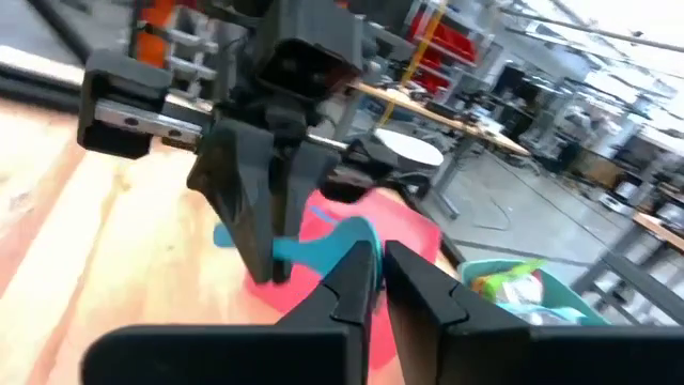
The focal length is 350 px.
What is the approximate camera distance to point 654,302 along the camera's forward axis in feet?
6.774

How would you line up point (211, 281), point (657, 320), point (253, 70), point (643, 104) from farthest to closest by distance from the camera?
point (643, 104)
point (657, 320)
point (211, 281)
point (253, 70)

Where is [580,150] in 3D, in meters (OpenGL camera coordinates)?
(3.451, 0.637, -5.012)

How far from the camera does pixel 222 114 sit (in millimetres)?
185

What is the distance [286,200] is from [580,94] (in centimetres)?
598.2

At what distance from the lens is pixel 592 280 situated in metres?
2.340

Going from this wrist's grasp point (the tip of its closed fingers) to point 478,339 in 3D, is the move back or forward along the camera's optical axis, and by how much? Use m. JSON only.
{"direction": "back", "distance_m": 0.062}

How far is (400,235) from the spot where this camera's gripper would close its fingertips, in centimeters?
44.9

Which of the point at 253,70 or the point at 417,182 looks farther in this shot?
the point at 417,182

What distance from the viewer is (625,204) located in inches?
195.66

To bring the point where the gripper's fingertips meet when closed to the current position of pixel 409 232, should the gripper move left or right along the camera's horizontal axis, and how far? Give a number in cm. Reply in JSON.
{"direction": "right", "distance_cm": 9.2}

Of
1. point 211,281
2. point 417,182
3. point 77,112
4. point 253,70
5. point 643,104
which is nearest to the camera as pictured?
point 253,70

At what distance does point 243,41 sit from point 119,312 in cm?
23.9

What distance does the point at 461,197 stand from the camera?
11.615ft

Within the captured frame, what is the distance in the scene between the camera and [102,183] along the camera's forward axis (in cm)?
39.8

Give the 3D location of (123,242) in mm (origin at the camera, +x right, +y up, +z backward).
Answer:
(-220, -48, -342)

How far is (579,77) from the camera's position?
4.861m

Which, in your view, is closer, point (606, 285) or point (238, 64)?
point (238, 64)

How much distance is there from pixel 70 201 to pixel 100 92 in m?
0.266

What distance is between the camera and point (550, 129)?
5.057 m

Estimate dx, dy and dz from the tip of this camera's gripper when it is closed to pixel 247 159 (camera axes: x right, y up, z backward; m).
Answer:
(-0.059, 0.036, -0.066)

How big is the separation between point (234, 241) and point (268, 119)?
7.1 centimetres

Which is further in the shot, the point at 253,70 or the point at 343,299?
the point at 253,70

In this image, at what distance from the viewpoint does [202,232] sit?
1.316 ft

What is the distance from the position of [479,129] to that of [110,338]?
290.1cm

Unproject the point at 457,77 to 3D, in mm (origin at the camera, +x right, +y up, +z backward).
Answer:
(1242, 1270, -3771)

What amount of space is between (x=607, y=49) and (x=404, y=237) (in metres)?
5.845
